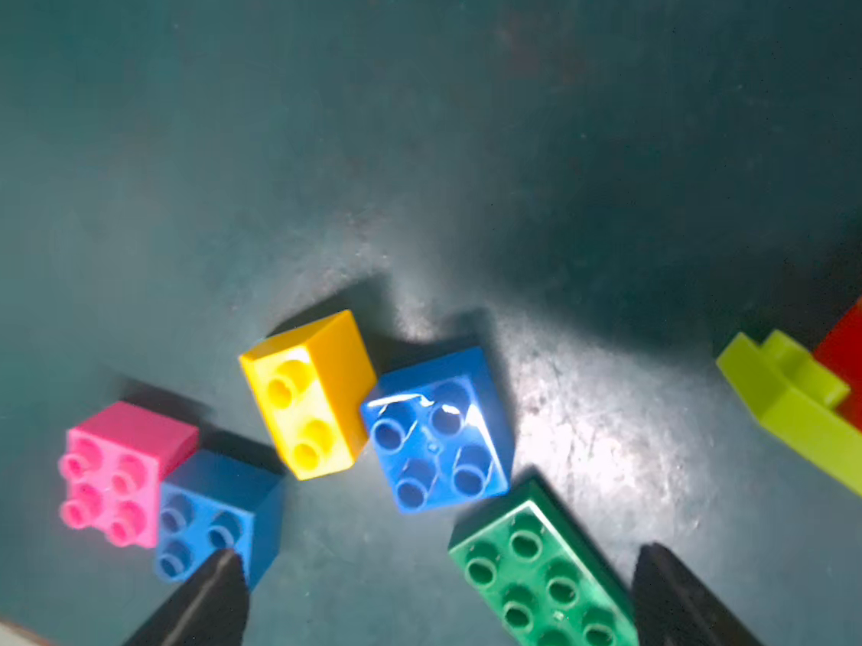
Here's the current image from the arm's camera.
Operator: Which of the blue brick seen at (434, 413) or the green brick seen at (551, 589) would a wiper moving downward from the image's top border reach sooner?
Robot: the blue brick
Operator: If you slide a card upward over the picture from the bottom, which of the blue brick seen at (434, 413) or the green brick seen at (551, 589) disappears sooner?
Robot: the green brick
